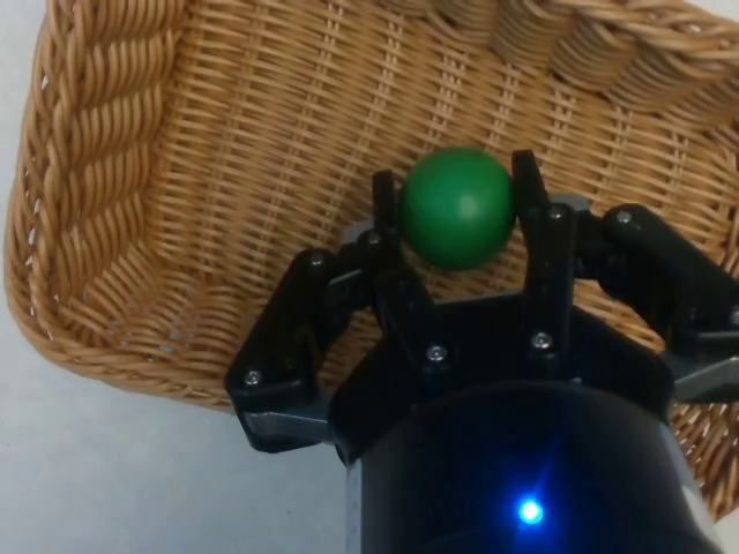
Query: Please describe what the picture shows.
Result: A black robotic gripper with a glowing blue light holds a green ball over a woven wicker basket on a pale surface.
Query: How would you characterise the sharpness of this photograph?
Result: Slightly soft
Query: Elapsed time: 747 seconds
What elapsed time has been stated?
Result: 747 seconds
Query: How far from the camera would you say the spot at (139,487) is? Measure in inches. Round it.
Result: 14 inches
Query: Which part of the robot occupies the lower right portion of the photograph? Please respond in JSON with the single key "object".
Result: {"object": "gripper"}
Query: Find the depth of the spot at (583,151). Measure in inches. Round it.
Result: 11 inches
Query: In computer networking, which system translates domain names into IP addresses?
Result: The Domain Name System (DNS)
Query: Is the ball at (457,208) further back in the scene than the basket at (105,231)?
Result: No
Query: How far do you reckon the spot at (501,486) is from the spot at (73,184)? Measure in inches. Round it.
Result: 8 inches
